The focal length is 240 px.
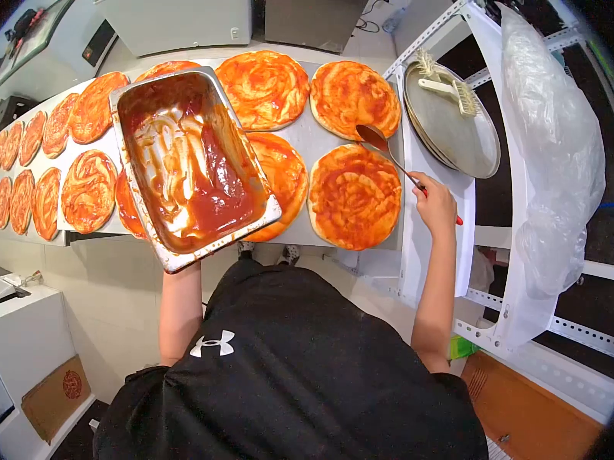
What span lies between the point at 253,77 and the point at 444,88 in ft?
1.622

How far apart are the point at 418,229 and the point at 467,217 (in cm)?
21.5

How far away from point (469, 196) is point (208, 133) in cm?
68.6

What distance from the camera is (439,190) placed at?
14.05 inches

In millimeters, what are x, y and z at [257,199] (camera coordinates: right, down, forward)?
(-62, -39, 289)

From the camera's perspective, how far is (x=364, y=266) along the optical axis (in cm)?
90.5

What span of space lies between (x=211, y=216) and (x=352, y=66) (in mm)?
549

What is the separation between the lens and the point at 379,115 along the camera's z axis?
0.536 metres

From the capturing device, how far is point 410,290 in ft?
1.686

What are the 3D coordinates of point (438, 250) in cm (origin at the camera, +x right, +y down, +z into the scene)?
(22.0, 3.0, 34.7)

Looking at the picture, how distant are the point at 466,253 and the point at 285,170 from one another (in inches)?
22.09

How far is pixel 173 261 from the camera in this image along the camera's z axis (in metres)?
0.212

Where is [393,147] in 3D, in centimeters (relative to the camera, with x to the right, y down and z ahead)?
(24.1, -22.9, 59.4)

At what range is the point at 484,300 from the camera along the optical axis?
19.82 inches

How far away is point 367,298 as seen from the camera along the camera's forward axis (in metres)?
1.507

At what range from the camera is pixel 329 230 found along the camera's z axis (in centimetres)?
51.4

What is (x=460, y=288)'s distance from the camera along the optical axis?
0.582 meters

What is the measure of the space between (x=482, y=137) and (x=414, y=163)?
10.33 inches

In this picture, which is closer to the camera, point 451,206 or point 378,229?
point 451,206
